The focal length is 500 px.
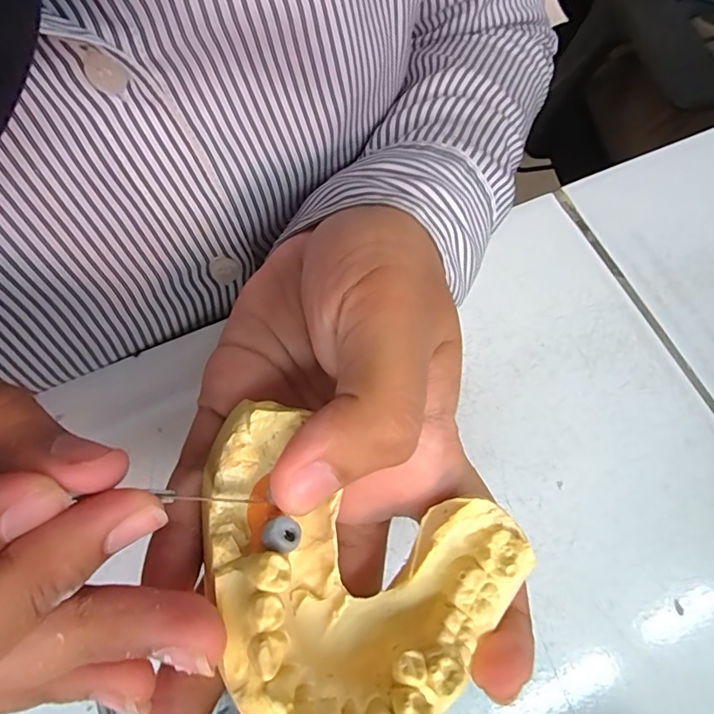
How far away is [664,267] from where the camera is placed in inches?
8.65

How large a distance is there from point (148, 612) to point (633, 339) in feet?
0.657

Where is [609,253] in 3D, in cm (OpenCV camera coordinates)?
(11.0, -4.5, 22.2)

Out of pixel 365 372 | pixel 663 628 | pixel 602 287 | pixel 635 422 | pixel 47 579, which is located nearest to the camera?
pixel 47 579

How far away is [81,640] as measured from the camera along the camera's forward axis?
8.0 cm

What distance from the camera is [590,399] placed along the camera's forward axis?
19.6 cm

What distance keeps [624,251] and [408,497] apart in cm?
16.7

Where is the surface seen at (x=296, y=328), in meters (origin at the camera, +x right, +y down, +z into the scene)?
(-0.017, -0.008, 0.139)

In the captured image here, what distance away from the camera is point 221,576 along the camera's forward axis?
3.62 inches

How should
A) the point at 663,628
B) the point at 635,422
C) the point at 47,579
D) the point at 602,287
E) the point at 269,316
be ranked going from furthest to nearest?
the point at 602,287 > the point at 635,422 > the point at 663,628 > the point at 269,316 > the point at 47,579

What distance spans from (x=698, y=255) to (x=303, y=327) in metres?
0.187

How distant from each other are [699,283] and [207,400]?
0.686ft

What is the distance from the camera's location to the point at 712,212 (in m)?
0.230

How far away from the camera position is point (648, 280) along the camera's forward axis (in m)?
0.217

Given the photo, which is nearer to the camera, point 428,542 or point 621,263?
point 428,542

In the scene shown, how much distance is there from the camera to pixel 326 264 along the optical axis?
0.117 meters

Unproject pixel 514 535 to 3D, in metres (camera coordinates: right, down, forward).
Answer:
(0.033, 0.038, 0.106)

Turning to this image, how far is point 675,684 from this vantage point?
0.163m

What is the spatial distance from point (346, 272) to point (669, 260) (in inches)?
6.92

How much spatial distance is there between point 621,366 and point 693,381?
0.028 meters

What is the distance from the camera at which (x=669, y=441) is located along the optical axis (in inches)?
7.57

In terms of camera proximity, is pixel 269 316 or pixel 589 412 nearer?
pixel 269 316
